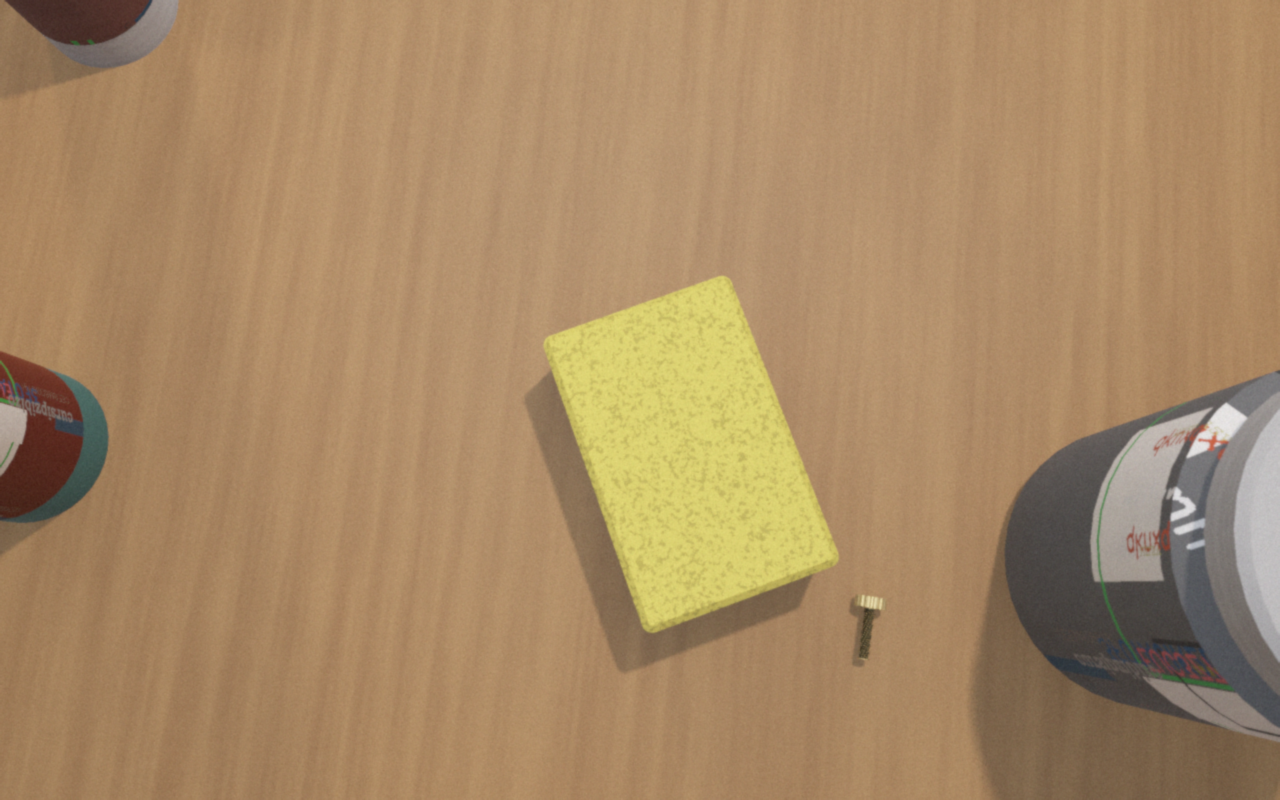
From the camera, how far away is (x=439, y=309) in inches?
13.24

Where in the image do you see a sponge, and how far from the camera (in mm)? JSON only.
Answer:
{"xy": [689, 454], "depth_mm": 290}

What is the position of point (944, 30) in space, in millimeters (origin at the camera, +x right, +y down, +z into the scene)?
(105, -127, 353)

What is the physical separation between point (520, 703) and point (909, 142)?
22.2cm

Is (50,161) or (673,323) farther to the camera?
(50,161)

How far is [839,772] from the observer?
0.310 meters

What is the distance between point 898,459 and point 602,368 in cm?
10.2

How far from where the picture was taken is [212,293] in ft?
1.109

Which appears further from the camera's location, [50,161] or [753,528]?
[50,161]

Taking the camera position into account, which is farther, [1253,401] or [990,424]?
[990,424]

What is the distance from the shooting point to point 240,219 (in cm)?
34.3

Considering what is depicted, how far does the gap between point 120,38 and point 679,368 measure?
219 millimetres

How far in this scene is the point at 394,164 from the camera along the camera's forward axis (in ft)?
1.134

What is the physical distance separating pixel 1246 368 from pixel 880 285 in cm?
12.0

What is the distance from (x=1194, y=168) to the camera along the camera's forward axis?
343mm

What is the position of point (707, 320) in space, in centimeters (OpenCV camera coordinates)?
(2.0, -2.3, 29.7)

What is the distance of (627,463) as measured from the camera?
0.290m

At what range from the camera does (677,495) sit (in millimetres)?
288
